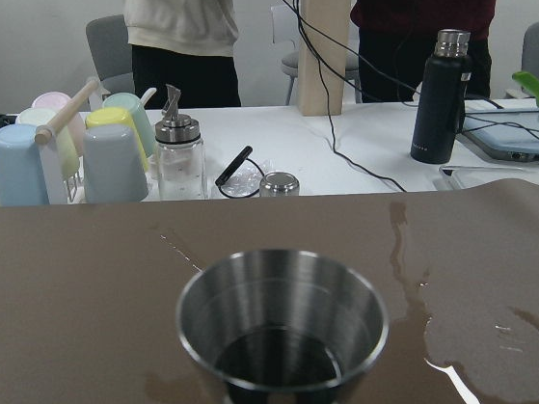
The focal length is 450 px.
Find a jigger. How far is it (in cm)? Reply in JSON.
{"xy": [282, 329], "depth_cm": 23.2}
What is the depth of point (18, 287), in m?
0.353
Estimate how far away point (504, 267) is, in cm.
36.8
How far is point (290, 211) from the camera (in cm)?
45.4
